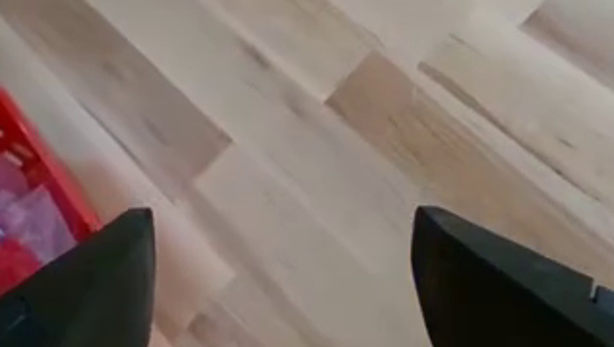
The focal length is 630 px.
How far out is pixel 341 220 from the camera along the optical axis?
297 millimetres

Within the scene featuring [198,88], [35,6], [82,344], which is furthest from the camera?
[35,6]

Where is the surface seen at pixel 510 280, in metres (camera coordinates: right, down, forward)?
(0.024, 0.013, 0.081)

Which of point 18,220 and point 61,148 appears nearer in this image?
point 18,220

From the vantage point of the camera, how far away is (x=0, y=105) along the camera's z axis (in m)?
0.276

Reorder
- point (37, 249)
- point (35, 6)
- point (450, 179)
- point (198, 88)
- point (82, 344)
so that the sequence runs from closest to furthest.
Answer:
point (82, 344)
point (37, 249)
point (450, 179)
point (198, 88)
point (35, 6)

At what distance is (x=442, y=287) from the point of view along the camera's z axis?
3.87 inches

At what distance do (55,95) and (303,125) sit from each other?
0.143 m

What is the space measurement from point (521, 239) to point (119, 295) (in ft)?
0.771

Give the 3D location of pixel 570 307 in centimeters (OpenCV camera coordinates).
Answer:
(2.9, 1.5, 7.4)

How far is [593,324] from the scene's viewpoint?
0.230 ft

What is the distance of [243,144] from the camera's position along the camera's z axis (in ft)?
1.031

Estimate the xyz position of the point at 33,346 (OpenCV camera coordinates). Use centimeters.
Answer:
(-2.6, 1.7, 5.9)

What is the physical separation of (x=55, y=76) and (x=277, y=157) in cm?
14.1

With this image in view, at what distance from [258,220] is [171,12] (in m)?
0.131

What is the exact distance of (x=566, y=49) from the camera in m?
0.305

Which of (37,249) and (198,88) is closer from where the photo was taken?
(37,249)

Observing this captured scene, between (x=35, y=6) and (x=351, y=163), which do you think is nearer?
(x=351, y=163)

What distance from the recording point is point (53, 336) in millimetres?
62

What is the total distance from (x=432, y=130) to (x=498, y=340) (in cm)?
22.6

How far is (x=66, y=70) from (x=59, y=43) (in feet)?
0.064

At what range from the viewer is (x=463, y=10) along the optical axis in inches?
12.54

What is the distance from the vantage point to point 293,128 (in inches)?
12.33
